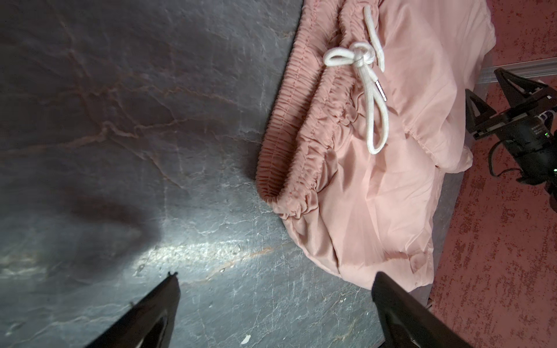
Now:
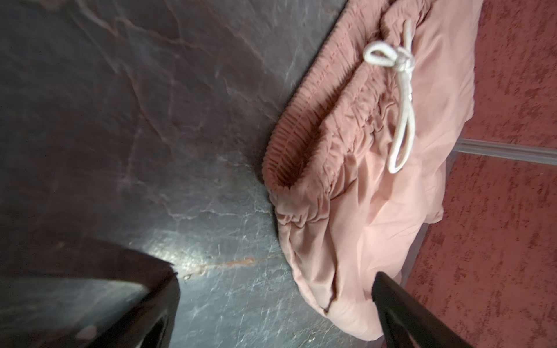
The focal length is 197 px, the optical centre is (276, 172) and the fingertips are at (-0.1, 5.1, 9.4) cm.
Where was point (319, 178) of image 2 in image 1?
[300, 181]
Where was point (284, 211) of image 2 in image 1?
[279, 211]
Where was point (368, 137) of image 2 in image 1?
[346, 129]
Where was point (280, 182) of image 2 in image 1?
[273, 190]
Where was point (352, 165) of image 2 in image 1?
[332, 160]
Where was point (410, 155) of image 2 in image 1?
[389, 133]
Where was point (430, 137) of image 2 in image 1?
[425, 98]
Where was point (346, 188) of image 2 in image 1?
[330, 180]
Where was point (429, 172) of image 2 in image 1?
[434, 129]
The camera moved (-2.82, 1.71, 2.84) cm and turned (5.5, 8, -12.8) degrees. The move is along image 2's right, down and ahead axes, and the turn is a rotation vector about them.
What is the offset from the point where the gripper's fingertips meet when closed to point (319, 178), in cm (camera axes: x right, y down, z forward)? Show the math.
Same point in image 1: (300, 181)
Lens distortion: small
With the camera's turn undone = (300, 181) rotated by (-5.5, -8, 12.8) degrees = (268, 202)
Shift in x = 268 - 319 = -51 px
Pixels from centre = 268 - 276 = -8 px
Depth = (focal length * move right - pixels from centre * move ahead) / shift = (197 * (-2.82) - (-8) * 2.84) / (-51) = (-555.54 - (-22.72)) / (-51) = -532.82 / (-51) = 10.4 cm
Right of the camera = (x - centre x) * depth / focal length = (319 - 276) * 10.4 / 197 = 2.3 cm
Down from the camera = (y - centre y) * depth / focal length = (178 - 172) * 10.4 / 197 = 0.3 cm
From the fingertips = (right, down, depth) - fingertips = (2.3, 0.3, 10.4) - (-0.1, 5.1, 9.4) = (2.4, -4.8, 1.0) cm
Between the fingers? no
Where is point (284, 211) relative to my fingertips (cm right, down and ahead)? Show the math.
Same point in image 1: (279, 211)
Lens distortion: small
With the camera's turn undone = (279, 211) rotated by (-5.5, -8, 12.8) degrees = (240, 228)
Shift in x = 240 - 284 = -44 px
Pixels from centre = 240 - 276 = -36 px
Depth = (focal length * move right - pixels from centre * move ahead) / shift = (197 * (-2.82) - (-36) * 2.84) / (-44) = (-555.54 - (-102.24)) / (-44) = -453.3 / (-44) = 10.3 cm
Right of the camera = (x - centre x) * depth / focal length = (284 - 276) * 10.3 / 197 = 0.4 cm
Down from the camera = (y - centre y) * depth / focal length = (211 - 172) * 10.3 / 197 = 2.0 cm
From the fingertips = (right, down, depth) - fingertips = (0.4, 2.0, 10.3) - (-0.1, 5.1, 9.4) = (0.5, -3.1, 0.9) cm
Between the fingers? no
